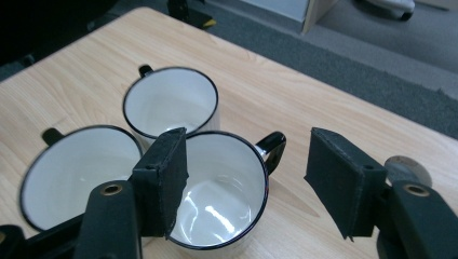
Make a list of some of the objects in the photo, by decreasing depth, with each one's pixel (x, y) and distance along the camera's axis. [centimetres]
1. white enamel mug: [225, 195]; 25.5 cm
2. white enamel mug: [161, 100]; 24.6 cm
3. white enamel mug: [56, 188]; 18.7 cm

